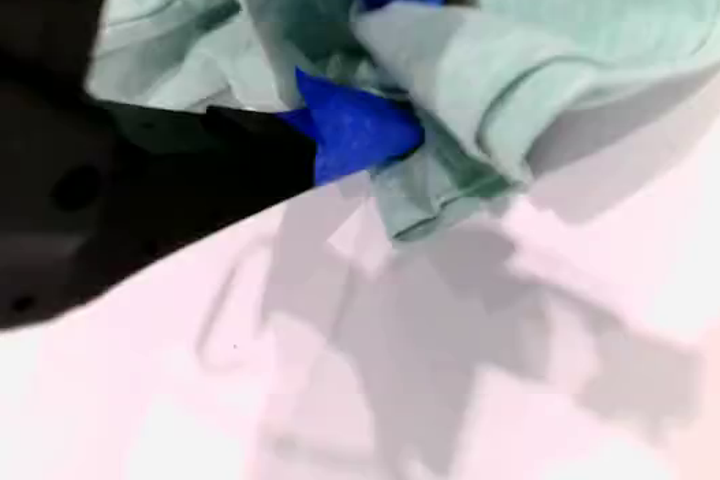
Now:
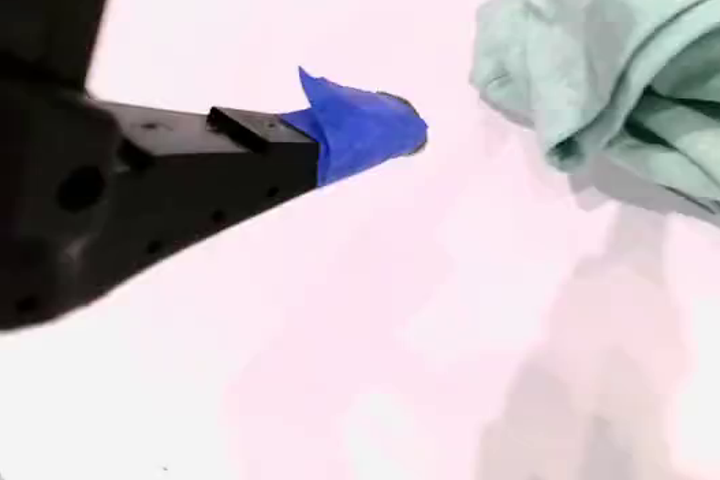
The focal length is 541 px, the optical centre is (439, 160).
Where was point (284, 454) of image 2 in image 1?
out of view
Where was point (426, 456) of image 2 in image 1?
out of view
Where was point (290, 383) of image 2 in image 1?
out of view
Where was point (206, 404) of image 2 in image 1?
out of view
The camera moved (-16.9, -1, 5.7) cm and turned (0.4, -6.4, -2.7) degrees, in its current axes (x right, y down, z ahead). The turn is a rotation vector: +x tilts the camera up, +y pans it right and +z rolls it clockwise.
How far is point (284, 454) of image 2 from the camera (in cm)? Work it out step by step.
In image 1: out of view, so can't triangulate
Depth ≈ 22.2 cm
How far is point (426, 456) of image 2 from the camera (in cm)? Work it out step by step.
In image 1: out of view, so can't triangulate
Depth ≈ 18.6 cm
